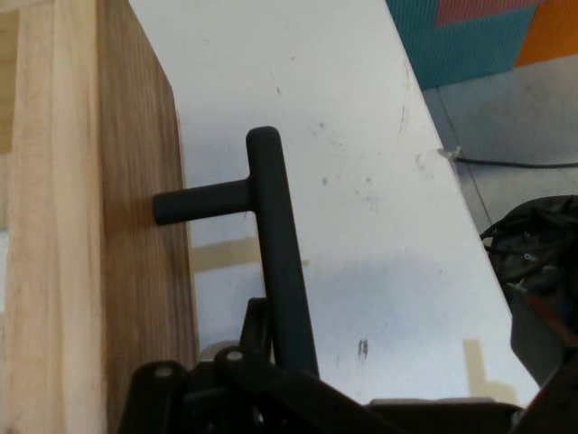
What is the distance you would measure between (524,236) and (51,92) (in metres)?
0.638

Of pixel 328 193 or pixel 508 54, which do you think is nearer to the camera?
pixel 328 193

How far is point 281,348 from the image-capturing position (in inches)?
6.67

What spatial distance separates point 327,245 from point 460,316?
71 millimetres

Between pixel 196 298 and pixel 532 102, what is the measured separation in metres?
0.829

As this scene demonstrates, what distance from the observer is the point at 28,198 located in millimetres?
156

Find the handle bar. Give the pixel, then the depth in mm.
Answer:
[275, 262], 183 mm

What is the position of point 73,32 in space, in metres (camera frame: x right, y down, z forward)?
(-0.068, -0.058, 0.175)

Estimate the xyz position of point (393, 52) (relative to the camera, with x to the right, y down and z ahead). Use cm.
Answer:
(6.0, -9.5, 31.8)

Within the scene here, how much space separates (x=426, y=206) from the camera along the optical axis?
0.278 m

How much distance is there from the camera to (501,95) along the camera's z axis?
94.0 cm

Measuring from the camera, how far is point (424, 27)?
0.809m

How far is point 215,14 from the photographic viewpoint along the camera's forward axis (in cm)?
34.6

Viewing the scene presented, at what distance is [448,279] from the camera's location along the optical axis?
0.262m

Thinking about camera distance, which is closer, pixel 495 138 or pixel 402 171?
pixel 402 171

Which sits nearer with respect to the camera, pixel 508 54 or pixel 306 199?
pixel 306 199

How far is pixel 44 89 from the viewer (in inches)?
6.65

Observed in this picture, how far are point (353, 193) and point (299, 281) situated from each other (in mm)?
116
